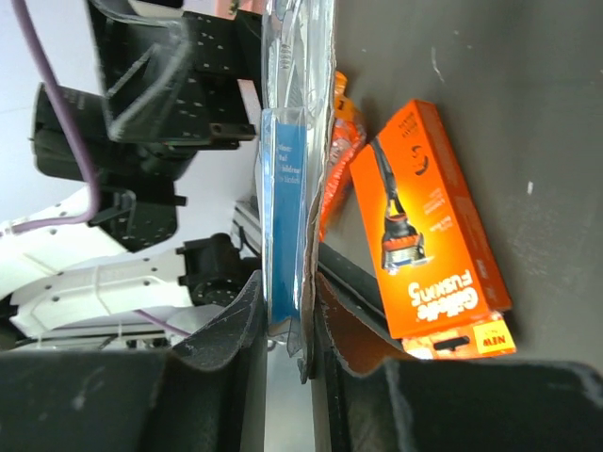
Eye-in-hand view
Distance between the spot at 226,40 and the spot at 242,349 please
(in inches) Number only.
9.8
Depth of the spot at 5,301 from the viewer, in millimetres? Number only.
403
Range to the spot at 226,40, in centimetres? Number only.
26.3
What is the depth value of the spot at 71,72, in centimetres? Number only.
62.4
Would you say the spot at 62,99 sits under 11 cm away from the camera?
no
